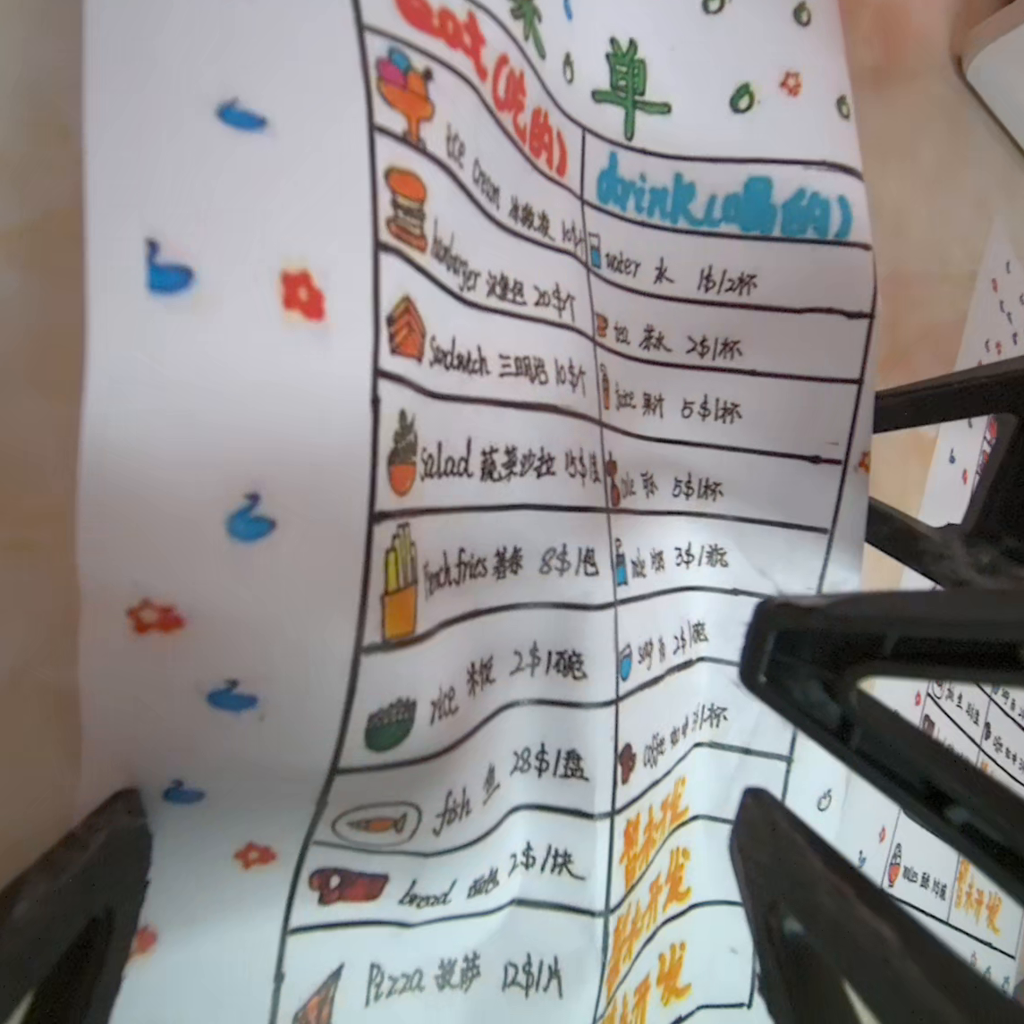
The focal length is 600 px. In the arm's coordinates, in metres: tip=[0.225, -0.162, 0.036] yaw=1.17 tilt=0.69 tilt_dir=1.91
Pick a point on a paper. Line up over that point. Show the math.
Paper: at (485, 276)
Spot straight below the gripper: (431, 805)
Gap right in the image ≈ 0.011 m
Gap up in the image ≈ 0.082 m
Image right, in the arm's axes = (cos(yaw), sin(yaw)) = (cos(1.17), sin(1.17)) = (0.390, 0.921)
Image up, in the arm's axes = (-sin(yaw), cos(yaw)) = (-0.921, 0.390)
Move = gap right · image right + gap up · image up = 0.011 · (0.390, 0.921) + 0.082 · (-0.921, 0.390) = (-0.071, 0.042) m
Target = tip + move = (0.225, -0.162) + (-0.071, 0.042) = (0.154, -0.120) m
Length of the move = √((-0.071)² + 0.042²) = 0.082 m
Lined up already (within 0.02 m)? 0.082 ≥ 0.02, so no
